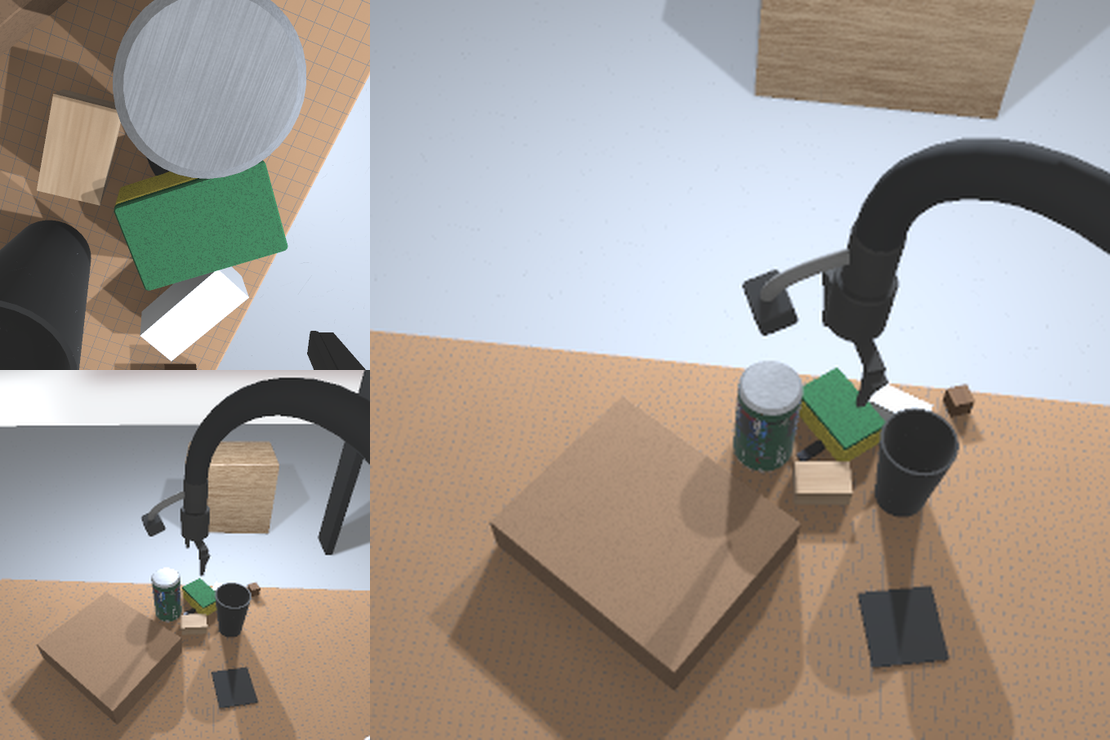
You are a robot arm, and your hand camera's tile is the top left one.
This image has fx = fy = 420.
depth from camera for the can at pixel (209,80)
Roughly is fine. Approx. 14 cm.
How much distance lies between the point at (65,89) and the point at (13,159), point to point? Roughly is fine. Approx. 6 cm.
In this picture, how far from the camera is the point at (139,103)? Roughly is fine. Approx. 14 cm.
